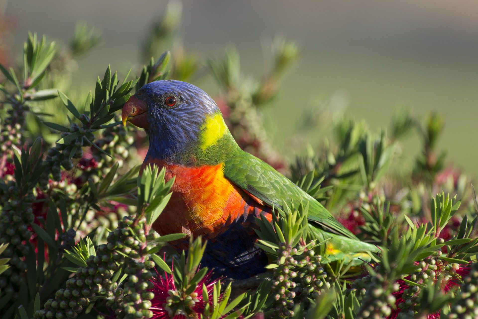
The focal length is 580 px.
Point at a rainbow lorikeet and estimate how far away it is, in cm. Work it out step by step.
Position in the image: (221, 181)
Opposite edges: (131, 97), (334, 259)
Span in pixels = √((334 − 131)² + (259 − 97)²) = 260 px
Real span ≈ 15.5 cm
Depth = focal length × real span / span in pixels = 580 × 15.5 / 260 = 34.6 cm
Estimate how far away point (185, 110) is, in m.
0.367
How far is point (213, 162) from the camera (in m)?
0.356
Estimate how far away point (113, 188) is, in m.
0.323
